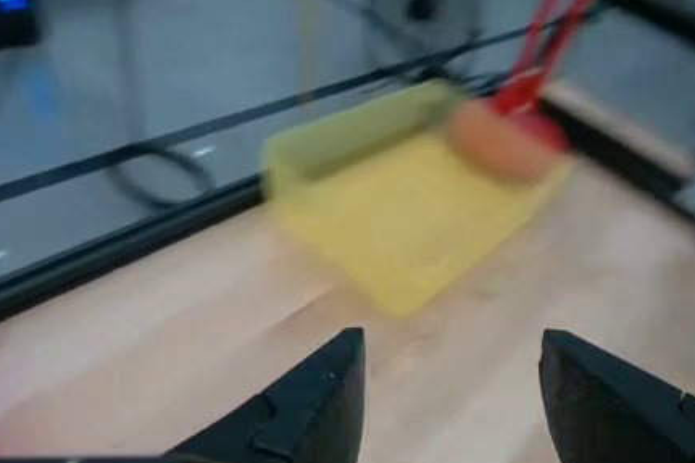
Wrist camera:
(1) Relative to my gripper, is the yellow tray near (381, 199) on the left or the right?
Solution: left
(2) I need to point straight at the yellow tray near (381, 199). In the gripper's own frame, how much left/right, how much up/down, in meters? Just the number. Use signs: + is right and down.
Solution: (-0.031, 0.073)
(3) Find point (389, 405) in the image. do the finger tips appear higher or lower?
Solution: higher
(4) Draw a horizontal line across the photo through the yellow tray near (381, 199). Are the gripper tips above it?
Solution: no
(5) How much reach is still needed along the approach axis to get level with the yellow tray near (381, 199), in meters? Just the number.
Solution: 0.417
